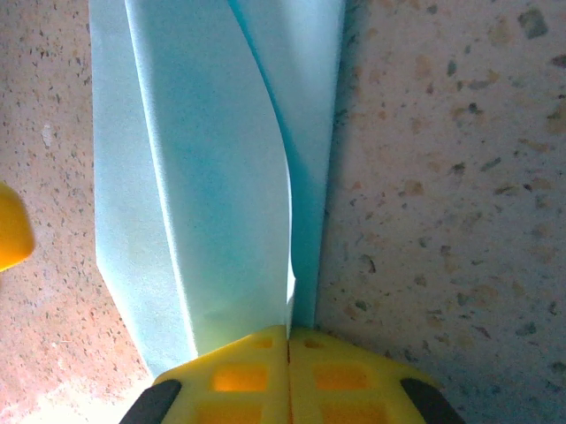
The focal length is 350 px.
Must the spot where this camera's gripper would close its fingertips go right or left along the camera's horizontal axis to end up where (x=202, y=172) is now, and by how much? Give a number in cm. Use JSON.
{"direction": "left", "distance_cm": 2.4}

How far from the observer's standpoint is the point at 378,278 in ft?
0.255

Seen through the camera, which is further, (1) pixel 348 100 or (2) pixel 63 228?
(2) pixel 63 228

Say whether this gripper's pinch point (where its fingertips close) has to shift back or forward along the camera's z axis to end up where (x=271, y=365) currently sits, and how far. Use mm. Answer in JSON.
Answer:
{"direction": "back", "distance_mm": 23}

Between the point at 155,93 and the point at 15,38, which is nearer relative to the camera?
the point at 155,93

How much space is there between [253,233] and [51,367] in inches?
6.84

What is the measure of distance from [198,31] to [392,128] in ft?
0.176

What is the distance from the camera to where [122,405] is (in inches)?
6.01

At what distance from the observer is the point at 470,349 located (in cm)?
7.0

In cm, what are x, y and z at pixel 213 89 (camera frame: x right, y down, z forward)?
(-1.8, -3.2, 8.6)

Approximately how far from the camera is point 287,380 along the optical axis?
65 mm

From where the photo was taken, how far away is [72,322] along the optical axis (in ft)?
0.540

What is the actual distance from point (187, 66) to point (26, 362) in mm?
217

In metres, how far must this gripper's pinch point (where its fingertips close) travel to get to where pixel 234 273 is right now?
0.024

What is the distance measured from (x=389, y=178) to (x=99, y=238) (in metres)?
0.115

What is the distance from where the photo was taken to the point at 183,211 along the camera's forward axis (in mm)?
102

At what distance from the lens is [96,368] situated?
6.27 inches

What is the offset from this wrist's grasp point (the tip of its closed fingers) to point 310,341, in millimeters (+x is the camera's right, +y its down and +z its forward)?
(5, -5, -13)

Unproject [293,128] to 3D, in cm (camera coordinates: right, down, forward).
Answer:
(0.2, -2.0, 7.9)

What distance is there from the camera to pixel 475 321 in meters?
0.068

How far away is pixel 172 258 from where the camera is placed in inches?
4.40

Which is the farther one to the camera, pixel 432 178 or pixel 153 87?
pixel 153 87

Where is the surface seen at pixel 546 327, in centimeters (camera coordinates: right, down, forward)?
(4.7, 2.0, 6.2)

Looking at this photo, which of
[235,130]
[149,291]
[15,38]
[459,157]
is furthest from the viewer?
[15,38]

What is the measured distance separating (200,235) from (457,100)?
0.236 ft

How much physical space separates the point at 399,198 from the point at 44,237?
16.7 centimetres

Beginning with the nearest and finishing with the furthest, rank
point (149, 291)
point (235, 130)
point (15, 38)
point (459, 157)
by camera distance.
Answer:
point (459, 157)
point (235, 130)
point (149, 291)
point (15, 38)
